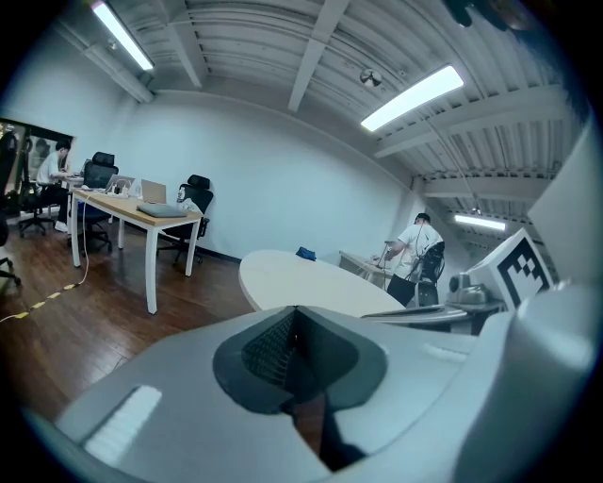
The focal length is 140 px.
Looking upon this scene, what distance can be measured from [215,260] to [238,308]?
0.895 meters

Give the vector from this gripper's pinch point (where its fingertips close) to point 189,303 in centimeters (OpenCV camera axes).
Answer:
(-82.7, 42.8, 75.4)

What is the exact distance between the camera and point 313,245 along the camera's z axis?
6.584ft

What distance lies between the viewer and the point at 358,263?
1687 mm

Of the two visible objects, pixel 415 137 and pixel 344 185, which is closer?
pixel 415 137

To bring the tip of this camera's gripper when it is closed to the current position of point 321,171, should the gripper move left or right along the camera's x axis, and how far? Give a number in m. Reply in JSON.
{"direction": "right", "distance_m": 0.303}

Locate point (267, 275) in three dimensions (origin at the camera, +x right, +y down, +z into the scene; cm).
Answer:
(-11.0, 12.7, 48.0)

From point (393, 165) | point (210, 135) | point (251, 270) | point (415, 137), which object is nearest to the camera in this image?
point (251, 270)

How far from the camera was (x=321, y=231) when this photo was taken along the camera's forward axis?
1986mm

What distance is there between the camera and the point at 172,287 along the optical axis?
3.000 ft

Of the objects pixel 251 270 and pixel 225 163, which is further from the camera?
pixel 225 163

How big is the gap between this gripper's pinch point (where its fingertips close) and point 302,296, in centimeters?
34.2

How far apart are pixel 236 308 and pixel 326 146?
7.078 feet

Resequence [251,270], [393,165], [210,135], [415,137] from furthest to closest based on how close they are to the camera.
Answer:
[393,165] → [210,135] → [415,137] → [251,270]

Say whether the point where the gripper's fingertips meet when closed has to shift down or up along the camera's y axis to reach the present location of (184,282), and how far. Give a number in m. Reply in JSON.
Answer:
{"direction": "down", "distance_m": 0.330}

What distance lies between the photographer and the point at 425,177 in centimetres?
204.0

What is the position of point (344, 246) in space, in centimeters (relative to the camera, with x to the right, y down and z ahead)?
(70.1, 11.0, 211.9)

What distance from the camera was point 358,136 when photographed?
1.712 m

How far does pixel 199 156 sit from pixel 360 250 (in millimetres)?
2681

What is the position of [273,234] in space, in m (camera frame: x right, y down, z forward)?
(-0.330, -0.067, 1.852)

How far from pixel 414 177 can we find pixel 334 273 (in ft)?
8.967

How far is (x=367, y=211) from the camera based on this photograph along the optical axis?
6.843ft

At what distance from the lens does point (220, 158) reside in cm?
149.0

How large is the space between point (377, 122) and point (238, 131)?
156.9 cm

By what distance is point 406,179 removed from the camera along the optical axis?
6.895 ft

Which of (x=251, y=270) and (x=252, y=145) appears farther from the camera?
(x=252, y=145)

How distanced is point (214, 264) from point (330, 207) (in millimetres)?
1691
